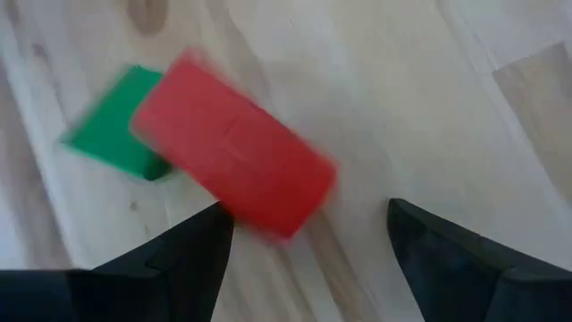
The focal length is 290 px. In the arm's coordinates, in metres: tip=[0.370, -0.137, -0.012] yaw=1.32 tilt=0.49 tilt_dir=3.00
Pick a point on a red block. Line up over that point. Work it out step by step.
Red block: at (215, 134)
Going straight down, the gripper lands at: (314, 214)
Gap right in the picture ≈ -0.028 m
Gap up in the picture ≈ 0.023 m
Picture right, in the arm's axes = (cos(yaw), sin(yaw)) = (cos(1.32), sin(1.32)) = (0.248, 0.969)
Picture up, in the arm's axes = (-sin(yaw), cos(yaw)) = (-0.969, 0.248)
Move = gap right × picture right + gap up × picture up = -0.028 × (0.248, 0.969) + 0.023 × (-0.969, 0.248) = (-0.029, -0.021) m
Target = tip + move = (0.370, -0.137) + (-0.029, -0.021) = (0.341, -0.158) m
Distance to move = √((-0.029)² + (-0.021)²) = 0.036 m
Lined up before moving (within 0.02 m)? 0.036 ≥ 0.02, so no
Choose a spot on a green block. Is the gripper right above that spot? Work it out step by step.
Green block: at (102, 138)
Going straight down, the gripper lands at: (314, 214)
Gap right in the picture ≈ -0.066 m
Gap up in the picture ≈ 0.024 m
Picture right, in the arm's axes = (cos(yaw), sin(yaw)) = (cos(1.32), sin(1.32)) = (0.248, 0.969)
Picture up, in the arm's axes = (-sin(yaw), cos(yaw)) = (-0.969, 0.248)
Move = gap right × picture right + gap up × picture up = -0.066 × (0.248, 0.969) + 0.024 × (-0.969, 0.248) = (-0.040, -0.058) m
Target = tip + move = (0.370, -0.137) + (-0.040, -0.058) = (0.330, -0.195) m
Distance to move = √((-0.040)² + (-0.058)²) = 0.070 m
Lined up (within 0.02 m)? 0.070 ≥ 0.02, so no
